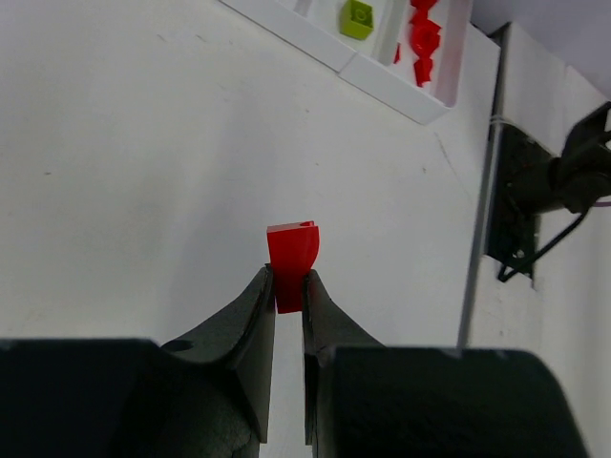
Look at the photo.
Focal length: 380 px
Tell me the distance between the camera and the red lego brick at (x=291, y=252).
5.4 in
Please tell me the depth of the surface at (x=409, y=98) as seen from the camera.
16.3 in
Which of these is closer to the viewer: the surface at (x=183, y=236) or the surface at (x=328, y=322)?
the surface at (x=328, y=322)
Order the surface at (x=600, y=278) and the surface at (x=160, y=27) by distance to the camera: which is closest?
the surface at (x=160, y=27)
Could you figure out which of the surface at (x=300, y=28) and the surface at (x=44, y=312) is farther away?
the surface at (x=300, y=28)
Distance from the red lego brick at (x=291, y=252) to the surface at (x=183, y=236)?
7.7 in
